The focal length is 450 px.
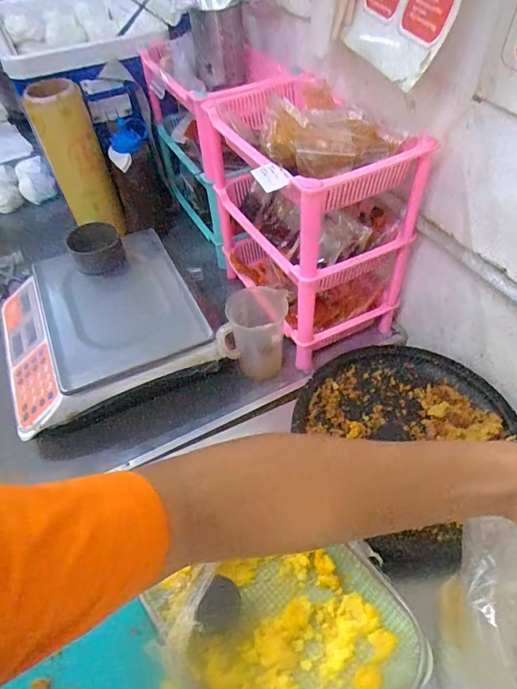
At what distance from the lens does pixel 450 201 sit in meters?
0.603

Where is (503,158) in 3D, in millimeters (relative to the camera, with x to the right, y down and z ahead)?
(287, -217, 525)

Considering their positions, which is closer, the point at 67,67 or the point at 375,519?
the point at 375,519

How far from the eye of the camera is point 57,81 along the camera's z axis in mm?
764

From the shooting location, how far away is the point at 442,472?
303 mm

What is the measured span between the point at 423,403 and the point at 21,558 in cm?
54.5

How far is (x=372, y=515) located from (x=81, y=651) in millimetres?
379

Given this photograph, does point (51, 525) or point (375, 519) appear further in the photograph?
point (375, 519)

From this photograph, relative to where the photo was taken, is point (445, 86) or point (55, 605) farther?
point (445, 86)

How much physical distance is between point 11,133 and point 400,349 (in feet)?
4.254

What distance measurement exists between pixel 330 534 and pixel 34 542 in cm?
18.7

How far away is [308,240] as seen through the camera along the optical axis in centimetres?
57.4

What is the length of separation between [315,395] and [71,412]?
346 millimetres

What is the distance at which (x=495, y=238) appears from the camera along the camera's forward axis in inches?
22.46

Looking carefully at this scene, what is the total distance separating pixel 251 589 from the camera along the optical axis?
0.528 metres

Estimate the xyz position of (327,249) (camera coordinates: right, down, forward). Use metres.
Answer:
(0.099, -0.136, 0.641)

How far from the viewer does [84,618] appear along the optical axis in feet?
0.806

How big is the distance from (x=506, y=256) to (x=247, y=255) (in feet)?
1.530

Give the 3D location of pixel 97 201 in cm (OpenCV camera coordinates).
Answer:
(-32.6, -28.9, 90.8)

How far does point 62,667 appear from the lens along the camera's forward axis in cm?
47.1

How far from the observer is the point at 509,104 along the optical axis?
1.596 ft

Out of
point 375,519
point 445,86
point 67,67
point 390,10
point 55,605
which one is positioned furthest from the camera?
point 67,67

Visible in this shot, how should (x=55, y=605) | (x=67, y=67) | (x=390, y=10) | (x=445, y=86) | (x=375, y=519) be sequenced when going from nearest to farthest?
(x=55, y=605)
(x=375, y=519)
(x=445, y=86)
(x=390, y=10)
(x=67, y=67)
